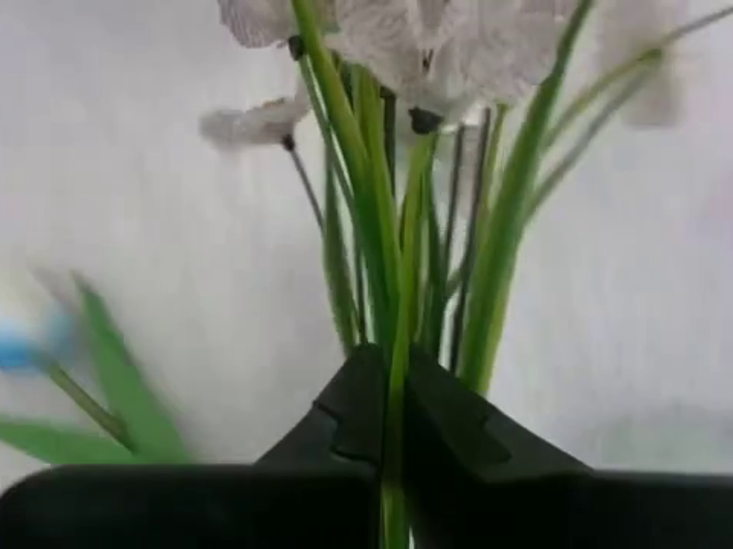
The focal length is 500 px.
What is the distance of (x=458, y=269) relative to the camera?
8.74 inches

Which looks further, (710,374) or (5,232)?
(710,374)

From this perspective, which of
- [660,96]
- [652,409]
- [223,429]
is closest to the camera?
[223,429]

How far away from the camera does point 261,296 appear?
0.696 feet

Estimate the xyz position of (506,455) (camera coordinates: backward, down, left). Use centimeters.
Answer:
(-6.1, 2.2, -1.7)

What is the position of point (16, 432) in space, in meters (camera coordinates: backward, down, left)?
(-0.176, 0.059, 0.131)

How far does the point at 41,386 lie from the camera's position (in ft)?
0.626

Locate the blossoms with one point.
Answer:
[420, 31]

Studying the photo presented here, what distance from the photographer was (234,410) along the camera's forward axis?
0.200 m

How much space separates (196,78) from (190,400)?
14.9 cm

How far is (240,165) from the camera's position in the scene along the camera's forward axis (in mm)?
224

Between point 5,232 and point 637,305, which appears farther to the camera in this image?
point 637,305

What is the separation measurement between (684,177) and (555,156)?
0.069m

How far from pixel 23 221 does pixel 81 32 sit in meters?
0.097

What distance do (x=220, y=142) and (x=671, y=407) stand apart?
0.782 feet

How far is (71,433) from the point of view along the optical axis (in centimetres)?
18.0

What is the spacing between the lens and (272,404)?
0.202 m

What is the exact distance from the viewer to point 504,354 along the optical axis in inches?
8.72
